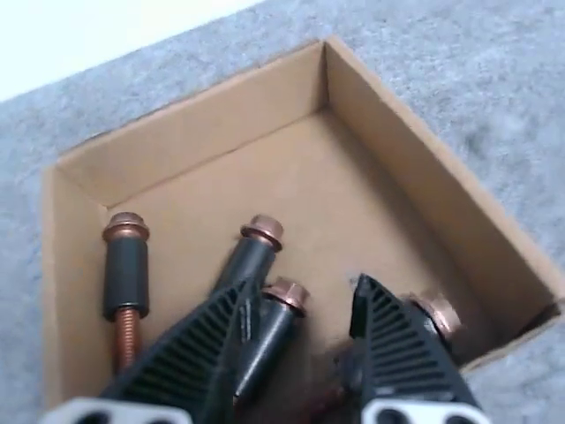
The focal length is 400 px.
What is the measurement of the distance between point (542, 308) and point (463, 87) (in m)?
0.139

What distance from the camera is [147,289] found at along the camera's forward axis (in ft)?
0.563

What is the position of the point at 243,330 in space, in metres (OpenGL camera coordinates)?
(-0.014, -0.034, -0.116)

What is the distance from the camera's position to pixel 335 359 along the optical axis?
5.80 inches

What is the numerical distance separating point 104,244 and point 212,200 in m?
0.055

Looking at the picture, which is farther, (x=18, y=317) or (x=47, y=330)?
(x=18, y=317)

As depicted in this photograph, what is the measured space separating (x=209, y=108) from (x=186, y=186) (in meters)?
0.044

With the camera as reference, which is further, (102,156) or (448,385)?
(102,156)

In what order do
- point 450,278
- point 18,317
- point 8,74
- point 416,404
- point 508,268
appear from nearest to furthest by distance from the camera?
point 416,404
point 508,268
point 450,278
point 18,317
point 8,74

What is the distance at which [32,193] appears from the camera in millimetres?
237

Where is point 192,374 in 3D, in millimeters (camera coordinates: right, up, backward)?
(-21, -35, -86)

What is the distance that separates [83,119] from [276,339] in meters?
0.214

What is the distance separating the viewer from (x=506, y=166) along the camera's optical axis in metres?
0.182

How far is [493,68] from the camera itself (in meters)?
0.218

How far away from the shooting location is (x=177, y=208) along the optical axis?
205 mm

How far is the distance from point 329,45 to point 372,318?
0.456 ft

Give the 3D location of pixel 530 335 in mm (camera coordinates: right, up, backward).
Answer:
(68, -35, -114)

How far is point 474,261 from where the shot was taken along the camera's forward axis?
0.473 feet

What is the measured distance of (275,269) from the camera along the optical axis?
173 millimetres

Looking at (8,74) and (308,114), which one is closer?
(308,114)

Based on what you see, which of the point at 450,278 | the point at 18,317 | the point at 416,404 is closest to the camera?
the point at 416,404

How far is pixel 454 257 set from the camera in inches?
6.19

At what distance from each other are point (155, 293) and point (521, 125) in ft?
0.621
